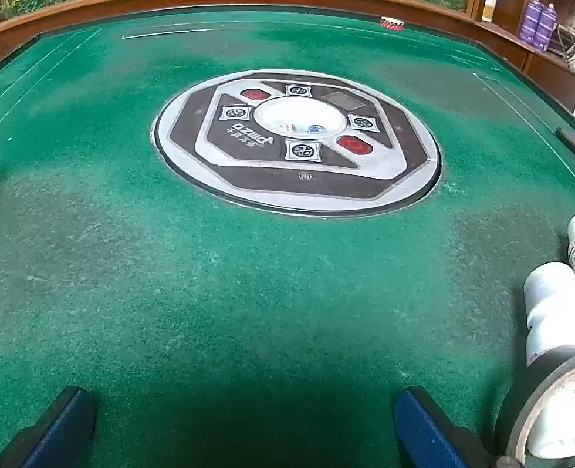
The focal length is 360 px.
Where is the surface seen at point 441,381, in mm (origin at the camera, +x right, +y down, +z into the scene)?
(59, 53, 119)

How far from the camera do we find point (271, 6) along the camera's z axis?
1.660ft

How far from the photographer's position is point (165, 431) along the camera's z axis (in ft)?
0.321

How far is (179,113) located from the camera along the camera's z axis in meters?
0.236

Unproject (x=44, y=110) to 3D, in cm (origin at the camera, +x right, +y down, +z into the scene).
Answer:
(-20.1, -11.4, 24.8)

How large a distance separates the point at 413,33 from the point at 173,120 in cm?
48.7

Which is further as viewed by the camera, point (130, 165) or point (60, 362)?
point (130, 165)

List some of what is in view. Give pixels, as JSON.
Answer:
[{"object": "tape roll", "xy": [570, 413]}]

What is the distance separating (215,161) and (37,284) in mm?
113

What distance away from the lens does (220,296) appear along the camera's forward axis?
13.7cm

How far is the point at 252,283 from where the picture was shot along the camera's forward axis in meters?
0.142

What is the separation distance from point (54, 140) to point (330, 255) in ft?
0.666

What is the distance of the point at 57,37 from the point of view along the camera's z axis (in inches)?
17.45

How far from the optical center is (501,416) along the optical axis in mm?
98

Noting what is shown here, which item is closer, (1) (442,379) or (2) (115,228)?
(1) (442,379)

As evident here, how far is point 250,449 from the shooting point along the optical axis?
3.84 inches

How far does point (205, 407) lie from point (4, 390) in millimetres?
80

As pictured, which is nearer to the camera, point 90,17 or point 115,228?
point 115,228
